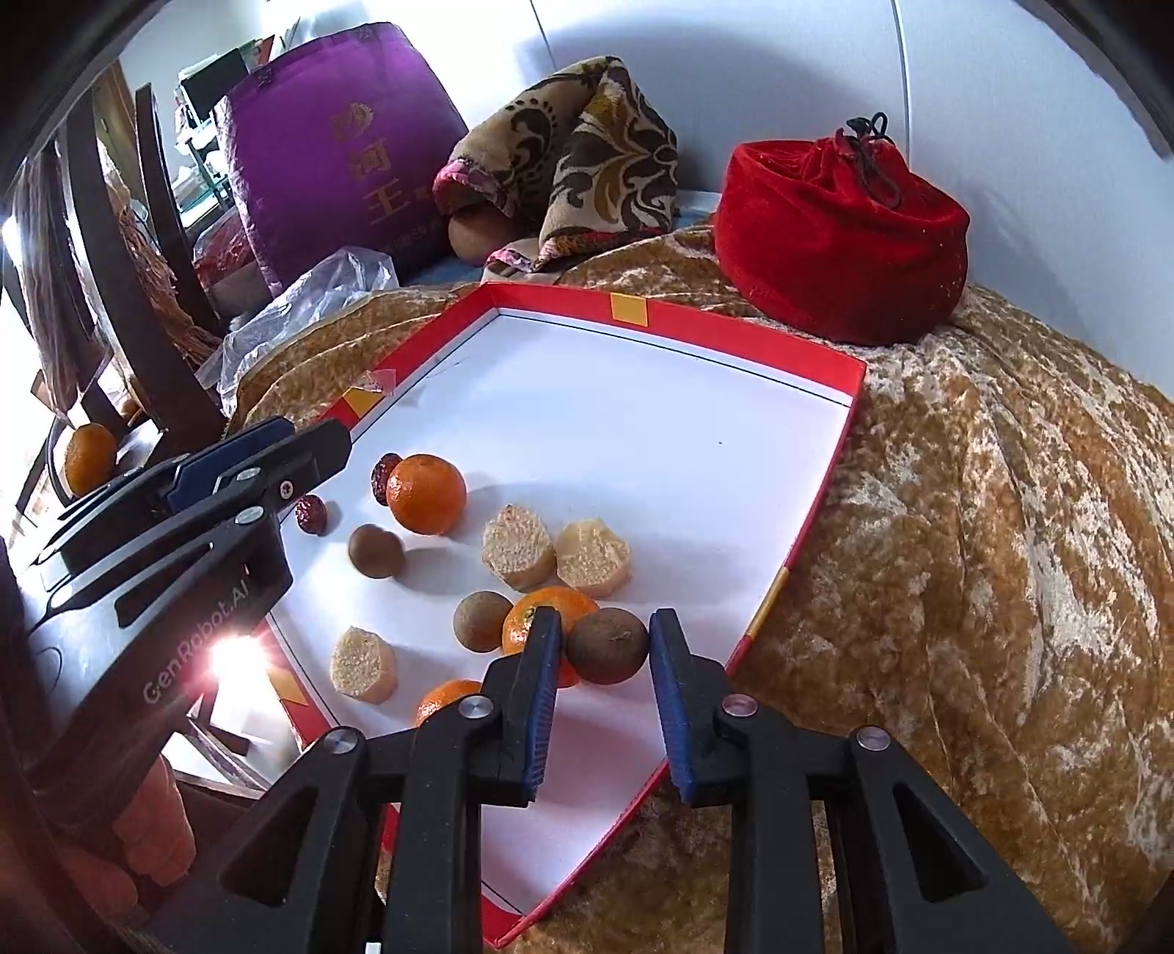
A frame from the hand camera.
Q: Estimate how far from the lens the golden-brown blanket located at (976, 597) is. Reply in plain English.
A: The depth of the golden-brown blanket located at (976, 597) is 13 cm.
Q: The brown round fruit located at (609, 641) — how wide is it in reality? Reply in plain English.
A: A gripper closing on the brown round fruit located at (609, 641) needs an opening of about 2 cm.
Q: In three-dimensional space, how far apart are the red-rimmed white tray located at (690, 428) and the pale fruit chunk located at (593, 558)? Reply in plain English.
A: The real-world distance between the red-rimmed white tray located at (690, 428) and the pale fruit chunk located at (593, 558) is approximately 8 cm.
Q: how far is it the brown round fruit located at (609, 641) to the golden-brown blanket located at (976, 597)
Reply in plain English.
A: The vector from the brown round fruit located at (609, 641) to the golden-brown blanket located at (976, 597) has a length of 15 cm.
